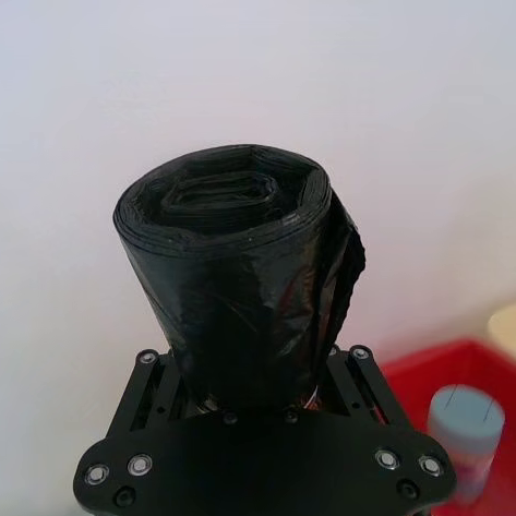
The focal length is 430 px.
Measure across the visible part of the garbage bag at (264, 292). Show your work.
Physical size ~ 7.8 cm
Opposite edges: (201, 150), (310, 395)
Size in pixels = sqrt((310 - 201)**2 + (395 - 150)**2) = 268 px
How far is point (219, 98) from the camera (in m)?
0.279
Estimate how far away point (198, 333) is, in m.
0.101
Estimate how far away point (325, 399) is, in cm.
14.1
